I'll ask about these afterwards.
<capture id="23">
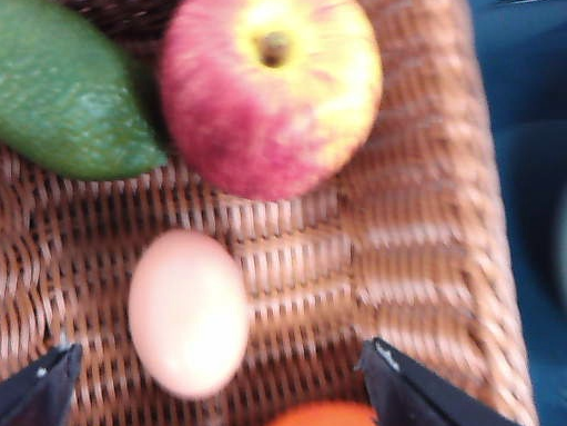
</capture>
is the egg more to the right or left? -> left
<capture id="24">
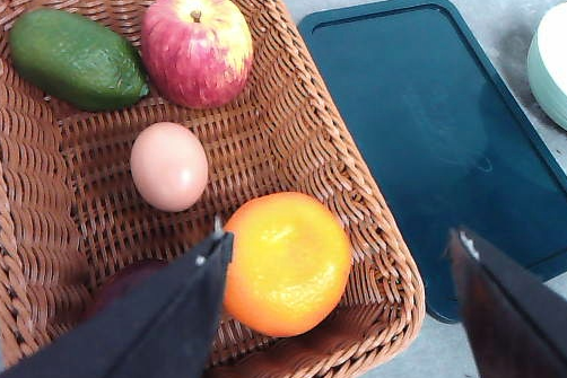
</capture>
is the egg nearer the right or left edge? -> left
